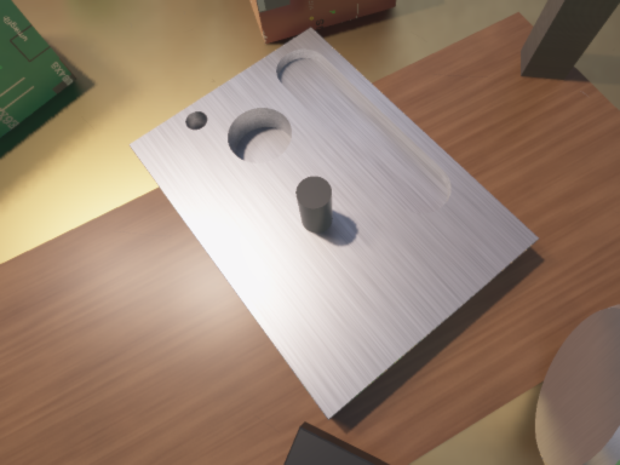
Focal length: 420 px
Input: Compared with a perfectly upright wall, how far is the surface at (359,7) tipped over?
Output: 0°
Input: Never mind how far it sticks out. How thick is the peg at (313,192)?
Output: 1.9 cm
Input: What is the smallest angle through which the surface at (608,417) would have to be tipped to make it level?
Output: 90°
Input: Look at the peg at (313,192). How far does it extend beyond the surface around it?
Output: 3.5 cm
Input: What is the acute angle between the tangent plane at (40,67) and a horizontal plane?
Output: 90°
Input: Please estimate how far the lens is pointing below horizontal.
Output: 69°
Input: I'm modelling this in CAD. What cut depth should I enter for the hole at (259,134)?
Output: 2.2 cm
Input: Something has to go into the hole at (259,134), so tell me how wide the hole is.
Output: 4.2 cm
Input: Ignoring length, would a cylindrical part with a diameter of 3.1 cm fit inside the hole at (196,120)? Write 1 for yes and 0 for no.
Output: 0
